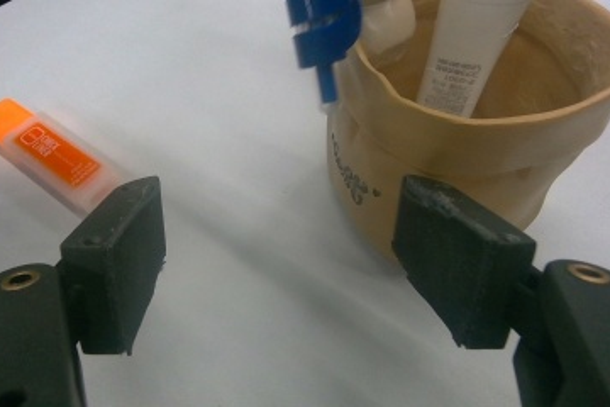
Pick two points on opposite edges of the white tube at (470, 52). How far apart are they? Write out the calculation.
Actual size: about 2.1 cm
Edges: (430, 42), (497, 59)
Size in the image = sqrt((497 - 430)^2 + (59 - 42)^2) = 69 px
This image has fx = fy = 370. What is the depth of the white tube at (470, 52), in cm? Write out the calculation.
Distance = focal length * actual size / size in the image = 370 * 2.1 / 69 = 11.3 cm
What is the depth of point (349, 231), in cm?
15.9
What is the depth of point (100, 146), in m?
0.219
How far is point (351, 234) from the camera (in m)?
0.157
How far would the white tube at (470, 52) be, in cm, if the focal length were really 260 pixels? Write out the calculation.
Distance = focal length * actual size / size in the image = 260 * 2.1 / 69 = 7.9 cm
